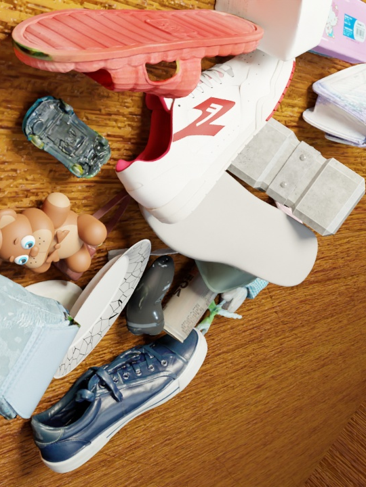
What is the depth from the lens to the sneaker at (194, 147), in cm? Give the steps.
Opposite edges: (259, 50), (137, 201)
Physical span across the line of sight ≈ 20.5 cm
Span in the image = √((259 − 137)² + (201 − 50)²) = 194 px
Focal length ≈ 620 px
Depth = focal length × physical span / span in the image = 620 × 20.5 / 194 = 65.5 cm
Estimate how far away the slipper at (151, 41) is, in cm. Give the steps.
Opposite edges: (13, 49), (255, 49)
Physical span across the line of sight ≈ 21.1 cm
Span in the image = 255 − 13 = 242 px
Depth = focal length × physical span / span in the image = 620 × 21.1 / 242 = 54.1 cm
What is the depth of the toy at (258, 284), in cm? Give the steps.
Opposite edges: (290, 209), (227, 312)
Physical span across the line of sight ≈ 18.8 cm
Span in the image = √((290 − 227)² + (312 − 209)²) = 121 px
Depth = focal length × physical span / span in the image = 620 × 18.8 / 121 = 96.3 cm
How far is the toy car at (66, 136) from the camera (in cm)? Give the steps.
Opposite edges: (29, 107), (102, 166)
Physical span across the line of sight ≈ 8.7 cm
Span in the image = √((102 − 29)² + (166 − 107)²) = 94 px
Depth = focal length × physical span / span in the image = 620 × 8.7 / 94 = 57.4 cm
